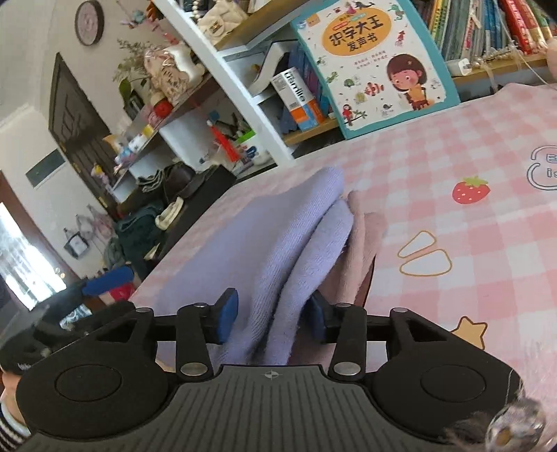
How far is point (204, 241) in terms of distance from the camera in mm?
485

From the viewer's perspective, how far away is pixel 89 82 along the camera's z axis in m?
1.115

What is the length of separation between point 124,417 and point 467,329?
0.155 meters

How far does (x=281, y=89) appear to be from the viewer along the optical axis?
50.2 cm

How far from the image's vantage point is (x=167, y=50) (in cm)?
49.0

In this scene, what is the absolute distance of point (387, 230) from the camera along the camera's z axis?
0.213 m

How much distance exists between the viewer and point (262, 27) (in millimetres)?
465

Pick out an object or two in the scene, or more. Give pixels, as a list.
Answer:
- pink garment (362,236)

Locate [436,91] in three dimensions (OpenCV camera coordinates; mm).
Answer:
(281, -238, 326)

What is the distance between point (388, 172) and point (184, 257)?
385mm

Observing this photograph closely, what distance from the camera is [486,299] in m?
0.108

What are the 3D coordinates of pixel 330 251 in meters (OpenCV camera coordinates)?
(0.032, 0.011, 0.138)

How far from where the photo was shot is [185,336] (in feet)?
0.236

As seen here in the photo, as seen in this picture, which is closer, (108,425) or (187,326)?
(108,425)

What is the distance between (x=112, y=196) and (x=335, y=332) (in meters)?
2.501

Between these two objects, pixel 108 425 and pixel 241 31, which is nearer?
pixel 108 425

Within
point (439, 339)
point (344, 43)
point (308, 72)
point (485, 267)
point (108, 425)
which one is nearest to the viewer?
point (108, 425)

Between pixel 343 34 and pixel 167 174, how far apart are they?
2.009ft
